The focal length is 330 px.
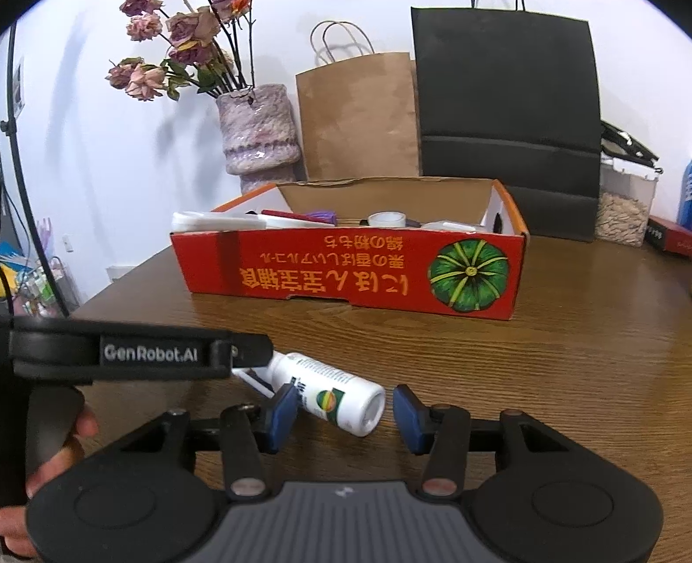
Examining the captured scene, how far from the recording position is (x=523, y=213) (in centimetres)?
38.5

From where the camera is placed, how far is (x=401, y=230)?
0.220 metres

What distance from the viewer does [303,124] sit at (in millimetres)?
517

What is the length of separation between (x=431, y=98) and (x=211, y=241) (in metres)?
0.323

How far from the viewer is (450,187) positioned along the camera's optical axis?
1.322ft

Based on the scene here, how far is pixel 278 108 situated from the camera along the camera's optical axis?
472 millimetres

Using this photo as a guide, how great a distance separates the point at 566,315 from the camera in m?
0.225

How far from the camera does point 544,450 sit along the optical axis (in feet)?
0.217

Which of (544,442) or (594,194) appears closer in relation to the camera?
(544,442)

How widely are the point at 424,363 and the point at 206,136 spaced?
2.252 ft

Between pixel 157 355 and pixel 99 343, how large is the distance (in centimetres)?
2.0

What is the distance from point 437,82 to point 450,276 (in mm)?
294

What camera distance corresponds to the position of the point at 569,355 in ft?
0.603

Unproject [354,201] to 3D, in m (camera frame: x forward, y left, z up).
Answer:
(0.460, -0.012, 0.115)

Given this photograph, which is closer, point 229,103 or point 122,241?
point 229,103

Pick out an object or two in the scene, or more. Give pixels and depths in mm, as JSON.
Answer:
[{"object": "pink vase", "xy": [256, 129], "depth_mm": 466}, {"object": "brown paper bag", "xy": [357, 115], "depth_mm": 455}, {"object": "white bottle", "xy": [331, 392], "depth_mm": 137}, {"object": "black bag", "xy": [506, 115], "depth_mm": 343}]

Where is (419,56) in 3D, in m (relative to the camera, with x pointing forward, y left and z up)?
(0.349, -0.096, 0.301)

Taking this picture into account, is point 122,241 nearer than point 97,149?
No
